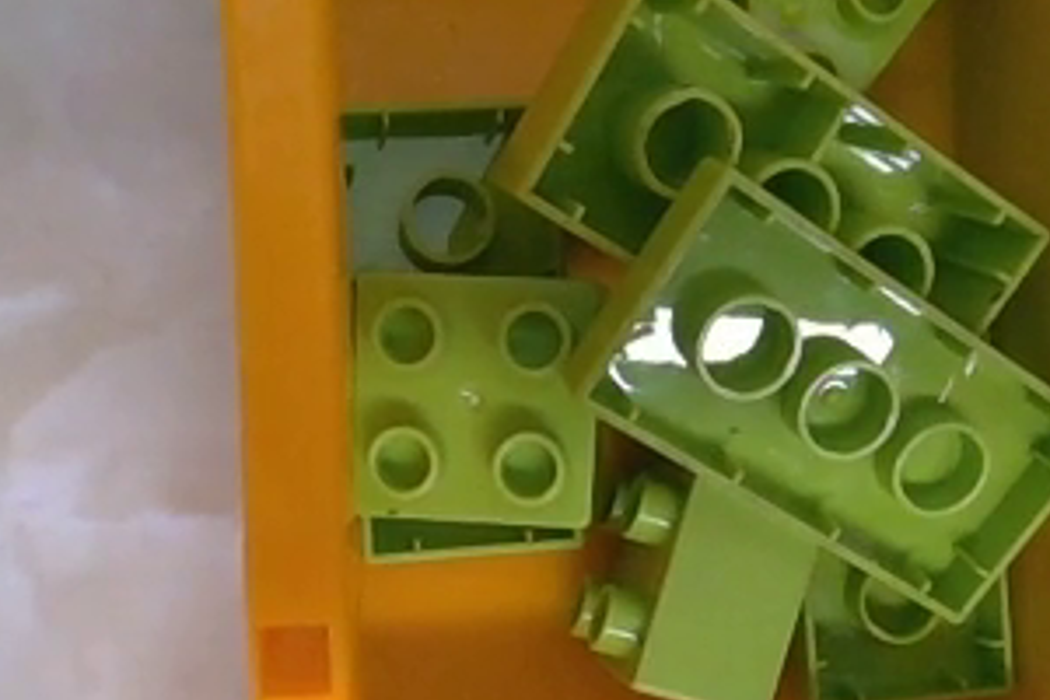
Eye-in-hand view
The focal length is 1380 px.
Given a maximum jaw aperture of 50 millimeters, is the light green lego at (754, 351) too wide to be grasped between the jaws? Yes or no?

No

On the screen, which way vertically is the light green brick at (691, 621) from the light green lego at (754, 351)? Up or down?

Down

